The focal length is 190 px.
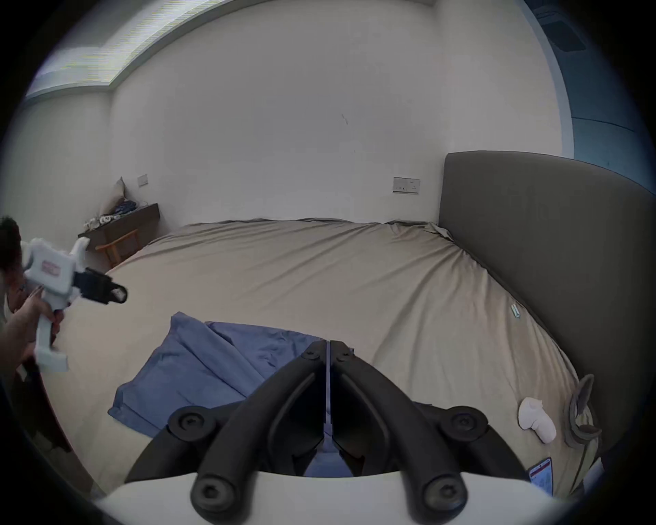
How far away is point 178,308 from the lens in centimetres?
46.6

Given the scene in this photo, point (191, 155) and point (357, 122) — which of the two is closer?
point (357, 122)

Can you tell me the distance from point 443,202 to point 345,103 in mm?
854

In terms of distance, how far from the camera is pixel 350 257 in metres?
0.759

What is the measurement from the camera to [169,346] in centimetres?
33.5

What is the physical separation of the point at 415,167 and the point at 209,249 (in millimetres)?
1262

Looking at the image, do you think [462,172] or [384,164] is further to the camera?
[384,164]

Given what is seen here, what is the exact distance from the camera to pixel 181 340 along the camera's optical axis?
0.350m

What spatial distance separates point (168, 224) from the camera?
1328 mm

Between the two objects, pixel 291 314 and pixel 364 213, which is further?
pixel 364 213

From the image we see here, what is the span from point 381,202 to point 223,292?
1.027m

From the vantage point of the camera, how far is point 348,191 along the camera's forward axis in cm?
115.6

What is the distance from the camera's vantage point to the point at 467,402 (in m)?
0.233

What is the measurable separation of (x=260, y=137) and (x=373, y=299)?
1.155 meters

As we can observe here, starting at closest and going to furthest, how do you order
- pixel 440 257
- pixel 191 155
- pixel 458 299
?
pixel 458 299
pixel 440 257
pixel 191 155

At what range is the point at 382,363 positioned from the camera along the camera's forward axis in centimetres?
34.0

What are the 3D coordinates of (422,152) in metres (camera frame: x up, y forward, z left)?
(0.681, 0.990, -0.587)

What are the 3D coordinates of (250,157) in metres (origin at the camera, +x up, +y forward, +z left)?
(0.681, 1.075, 0.502)

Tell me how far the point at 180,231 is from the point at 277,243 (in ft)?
2.928

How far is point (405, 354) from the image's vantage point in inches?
13.96

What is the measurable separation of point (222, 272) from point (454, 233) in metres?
1.157

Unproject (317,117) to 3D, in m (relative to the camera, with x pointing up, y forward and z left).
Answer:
(0.864, 0.947, 0.062)

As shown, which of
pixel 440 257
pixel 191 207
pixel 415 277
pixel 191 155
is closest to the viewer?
pixel 415 277
